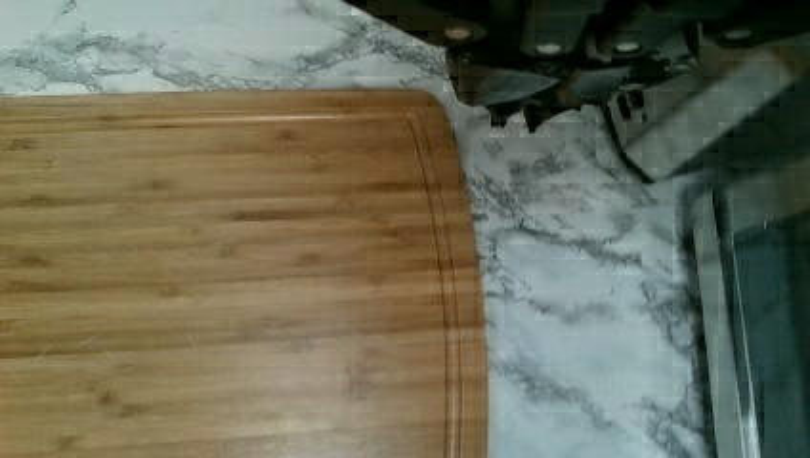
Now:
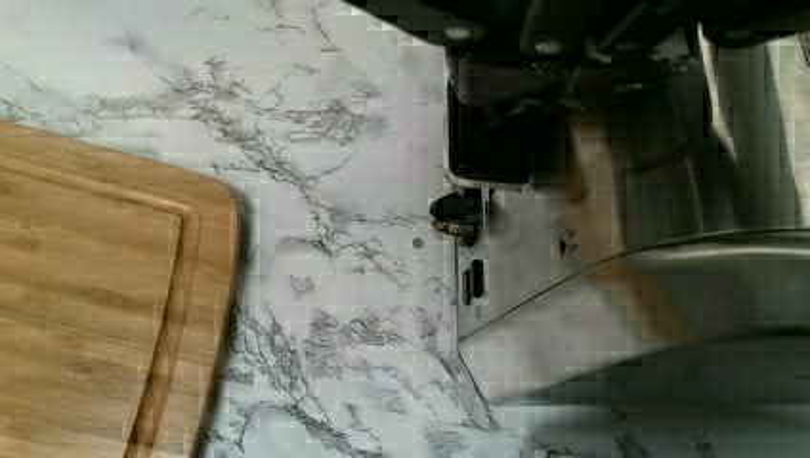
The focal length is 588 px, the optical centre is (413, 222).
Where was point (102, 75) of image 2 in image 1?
[297, 39]
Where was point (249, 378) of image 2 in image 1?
[485, 216]
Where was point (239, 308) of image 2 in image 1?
[462, 173]
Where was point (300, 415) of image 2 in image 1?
[526, 229]
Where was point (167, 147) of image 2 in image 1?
[366, 79]
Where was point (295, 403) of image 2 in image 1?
[519, 223]
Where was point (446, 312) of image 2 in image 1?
[596, 137]
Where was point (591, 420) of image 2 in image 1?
[715, 180]
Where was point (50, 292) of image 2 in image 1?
[350, 194]
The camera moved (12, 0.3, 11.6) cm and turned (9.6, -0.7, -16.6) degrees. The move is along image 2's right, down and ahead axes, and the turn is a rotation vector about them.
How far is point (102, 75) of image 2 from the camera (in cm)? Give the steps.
In image 1: (297, 39)
Lens distortion: small
With the camera's turn undone = (297, 39) rotated by (-9.6, 0.7, 16.6) degrees = (350, 119)
Disparity in x = 350 - 102 = 248 px
Pixels from centre = 350 - 413 = -63 px
Depth = (focal length × move right - pixels from centre × move ahead) / disparity = (588 × 12 - (-63) × 11.6) / 248 = (7056 - (-730.8)) / 248 = 7786.8 / 248 = 31.4 cm
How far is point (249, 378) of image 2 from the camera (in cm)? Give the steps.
In image 1: (485, 216)
Lens distortion: small
With the camera's turn undone = (485, 216) rotated by (-9.6, 0.7, 16.6) degrees = (478, 336)
Disparity in x = 478 - 249 = 229 px
Pixels from centre = 478 - 413 = 65 px
Depth = (focal length × move right - pixels from centre × move ahead) / disparity = (588 × 12 - 65 × 11.6) / 229 = (7056 - 754) / 229 = 6302 / 229 = 27.5 cm
